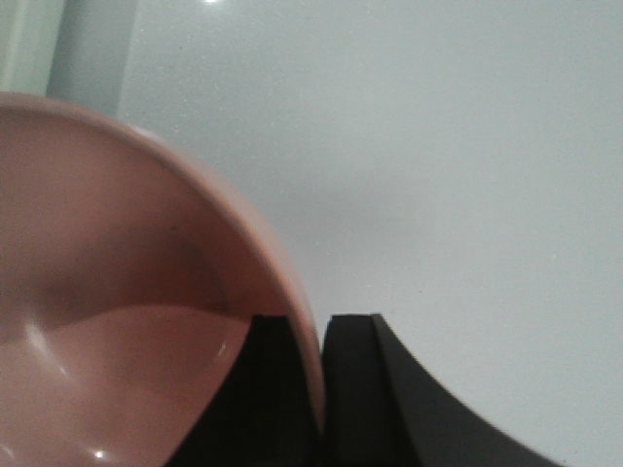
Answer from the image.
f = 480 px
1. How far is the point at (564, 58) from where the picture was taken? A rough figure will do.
10 in.
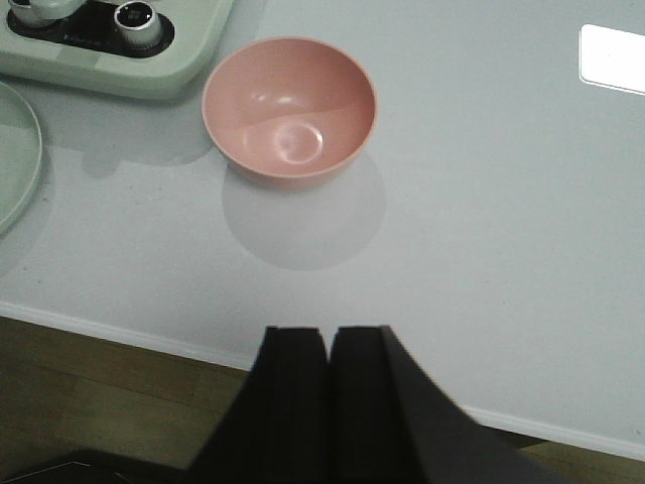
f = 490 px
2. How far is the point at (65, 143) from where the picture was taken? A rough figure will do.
17 in.
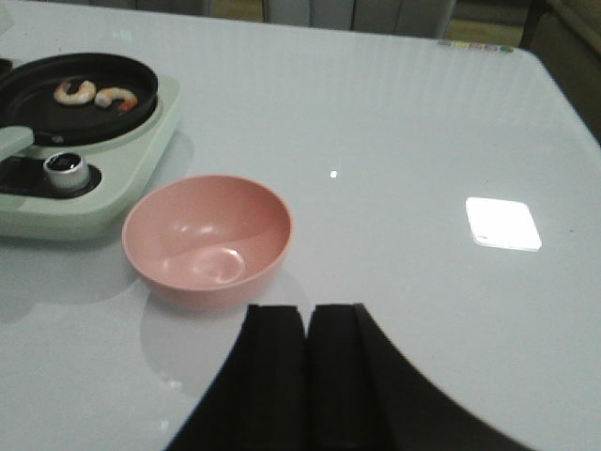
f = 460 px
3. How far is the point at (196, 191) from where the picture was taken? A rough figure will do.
16 in.
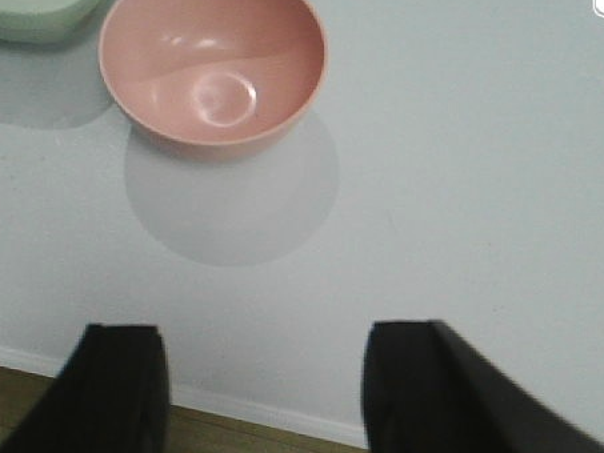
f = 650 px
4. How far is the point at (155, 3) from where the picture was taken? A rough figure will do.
16 in.
